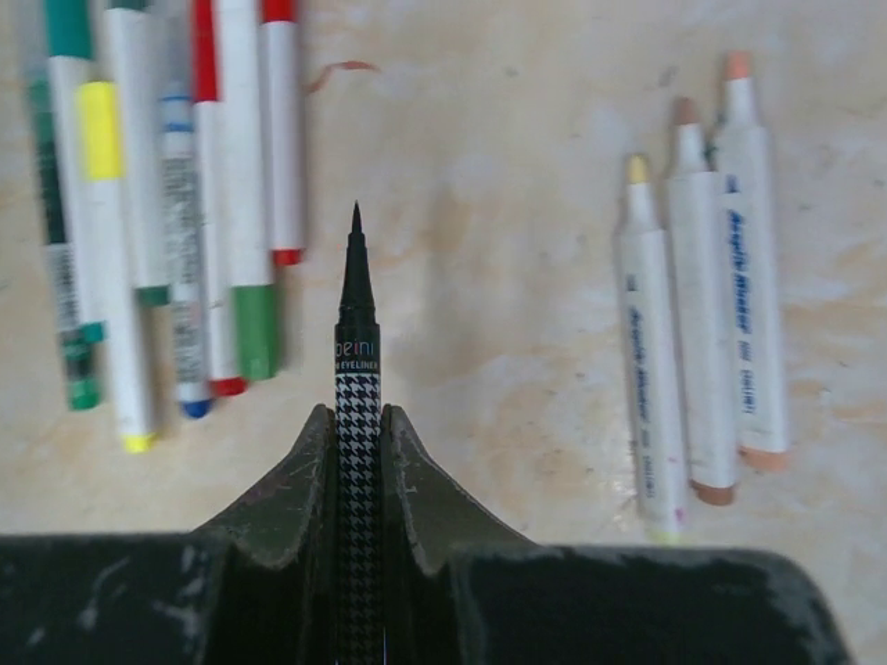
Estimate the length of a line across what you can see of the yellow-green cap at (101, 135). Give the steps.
True size ≈ 3.1 cm
Edges: (95, 81), (106, 179)
Size in pixels = √((106 - 95)² + (179 - 81)²) = 99 px
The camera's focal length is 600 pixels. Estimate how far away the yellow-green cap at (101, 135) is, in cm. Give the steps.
Depth = focal length · true size / size in pixels = 600 · 3.1 / 99 = 18.8 cm
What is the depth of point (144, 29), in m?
0.188
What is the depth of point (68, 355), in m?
0.208
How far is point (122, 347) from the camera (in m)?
0.199
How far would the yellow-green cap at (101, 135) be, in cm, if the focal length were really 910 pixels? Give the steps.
Depth = focal length · true size / size in pixels = 910 · 3.1 / 99 = 28.5 cm
